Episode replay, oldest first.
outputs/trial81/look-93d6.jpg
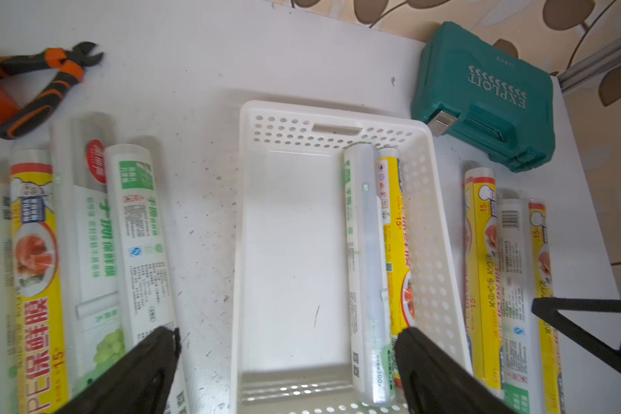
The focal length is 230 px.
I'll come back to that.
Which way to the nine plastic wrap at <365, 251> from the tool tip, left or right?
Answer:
right
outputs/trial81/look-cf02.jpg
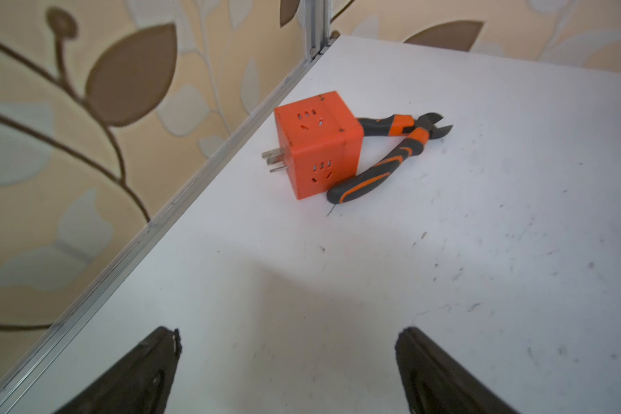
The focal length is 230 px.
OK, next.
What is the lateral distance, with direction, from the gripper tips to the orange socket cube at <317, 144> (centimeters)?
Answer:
2.3 to the right
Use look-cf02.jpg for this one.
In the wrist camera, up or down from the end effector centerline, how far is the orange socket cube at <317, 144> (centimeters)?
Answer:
4.8 up
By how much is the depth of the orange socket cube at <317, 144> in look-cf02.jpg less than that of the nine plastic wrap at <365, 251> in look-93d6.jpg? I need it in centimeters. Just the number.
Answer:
12.0
